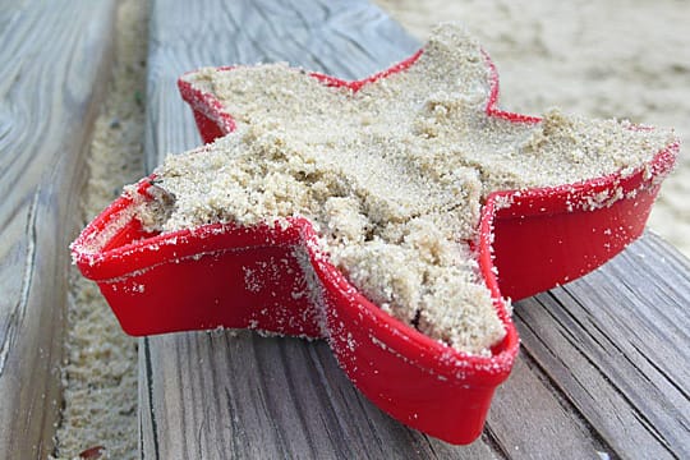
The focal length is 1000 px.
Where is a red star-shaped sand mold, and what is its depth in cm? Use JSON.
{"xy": [312, 281], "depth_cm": 19.4}
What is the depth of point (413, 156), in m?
0.203
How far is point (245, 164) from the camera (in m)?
0.201
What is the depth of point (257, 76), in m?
0.246
